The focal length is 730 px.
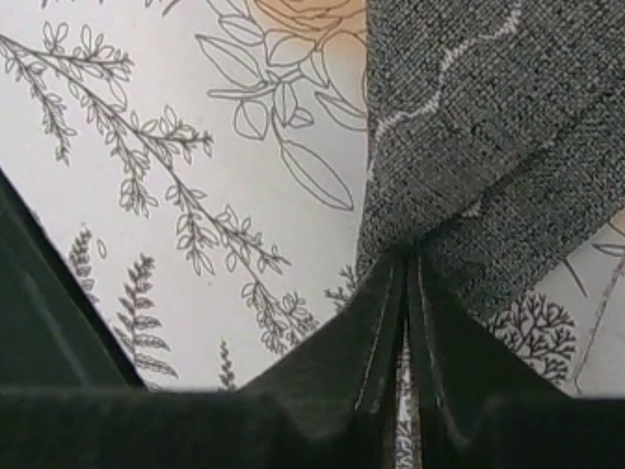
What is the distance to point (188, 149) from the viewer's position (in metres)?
0.17

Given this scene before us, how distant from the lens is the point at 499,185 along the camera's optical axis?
0.437ft

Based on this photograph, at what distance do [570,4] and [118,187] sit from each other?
119 millimetres

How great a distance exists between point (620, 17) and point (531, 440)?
0.09 metres

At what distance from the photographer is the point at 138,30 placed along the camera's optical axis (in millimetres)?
167

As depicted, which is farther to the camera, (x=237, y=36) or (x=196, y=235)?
(x=196, y=235)

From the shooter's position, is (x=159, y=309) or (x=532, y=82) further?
(x=159, y=309)

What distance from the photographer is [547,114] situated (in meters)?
0.12

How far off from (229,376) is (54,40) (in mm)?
93

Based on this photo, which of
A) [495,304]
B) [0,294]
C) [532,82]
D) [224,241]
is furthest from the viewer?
[0,294]

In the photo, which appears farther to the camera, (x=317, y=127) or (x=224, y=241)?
(x=224, y=241)

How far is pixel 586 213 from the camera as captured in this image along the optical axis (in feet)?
0.42

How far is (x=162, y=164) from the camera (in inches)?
7.01

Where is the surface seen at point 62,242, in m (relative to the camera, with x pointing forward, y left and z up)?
(0.205, 0.066, -0.002)

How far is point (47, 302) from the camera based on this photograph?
220 millimetres

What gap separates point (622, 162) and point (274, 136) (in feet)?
0.24

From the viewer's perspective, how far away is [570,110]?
121 millimetres

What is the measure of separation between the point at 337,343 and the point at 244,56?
0.261 feet

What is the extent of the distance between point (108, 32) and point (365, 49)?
65mm

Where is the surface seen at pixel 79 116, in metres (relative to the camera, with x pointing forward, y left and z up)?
(0.186, 0.057, 0.029)

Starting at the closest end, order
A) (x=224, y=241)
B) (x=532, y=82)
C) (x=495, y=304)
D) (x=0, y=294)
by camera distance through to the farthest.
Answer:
(x=532, y=82), (x=495, y=304), (x=224, y=241), (x=0, y=294)

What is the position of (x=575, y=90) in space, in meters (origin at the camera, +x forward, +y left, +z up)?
(0.119, -0.045, 0.025)

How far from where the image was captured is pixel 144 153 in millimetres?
180
